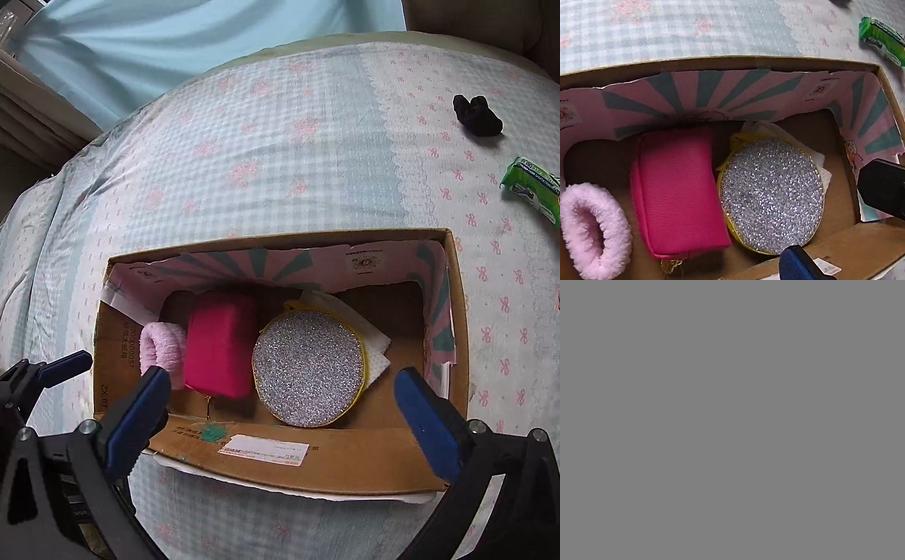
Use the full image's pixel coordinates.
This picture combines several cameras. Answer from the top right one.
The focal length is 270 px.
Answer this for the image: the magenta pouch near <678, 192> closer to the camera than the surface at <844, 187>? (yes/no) yes
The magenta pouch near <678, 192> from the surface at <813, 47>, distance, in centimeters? around 27.4cm
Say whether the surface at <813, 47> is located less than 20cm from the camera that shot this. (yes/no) no
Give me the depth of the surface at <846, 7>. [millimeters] around 407mm
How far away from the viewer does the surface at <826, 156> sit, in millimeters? around 290mm
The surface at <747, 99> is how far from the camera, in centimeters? around 22.6cm
